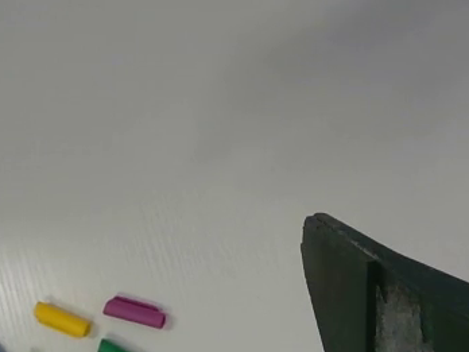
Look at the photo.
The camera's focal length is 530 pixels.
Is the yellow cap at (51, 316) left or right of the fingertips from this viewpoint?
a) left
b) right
a) left
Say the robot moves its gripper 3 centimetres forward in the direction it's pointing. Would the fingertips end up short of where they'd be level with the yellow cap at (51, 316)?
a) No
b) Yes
b) Yes
